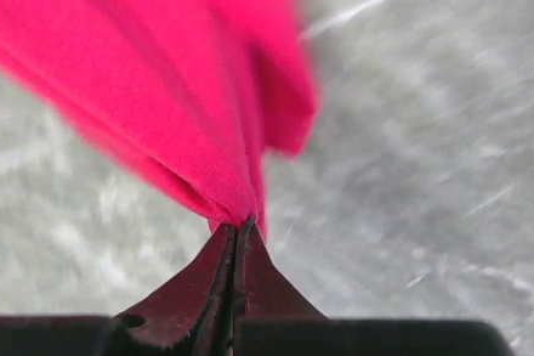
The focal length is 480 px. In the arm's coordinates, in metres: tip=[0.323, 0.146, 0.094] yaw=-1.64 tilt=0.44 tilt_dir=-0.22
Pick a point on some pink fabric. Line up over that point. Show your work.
Pink fabric: at (132, 1)
Where the gripper would land: (233, 158)
Error right in the image ~ -0.038 m
Error up in the image ~ 0.060 m
Image right, in the arm's axes = (cos(yaw), sin(yaw)) = (cos(-1.64), sin(-1.64)) = (-0.069, -0.998)
Image up, in the arm's axes = (-sin(yaw), cos(yaw)) = (0.998, -0.069)
Move = error right * image right + error up * image up = -0.038 * (-0.069, -0.998) + 0.060 * (0.998, -0.069) = (0.063, 0.034) m
Goal = tip + move = (0.323, 0.146) + (0.063, 0.034) = (0.386, 0.180) m
Distance to move = sqrt(0.063**2 + 0.034**2) = 0.072 m
Lined up to begin with (within 0.02 m)? 0.072 >= 0.02, so no
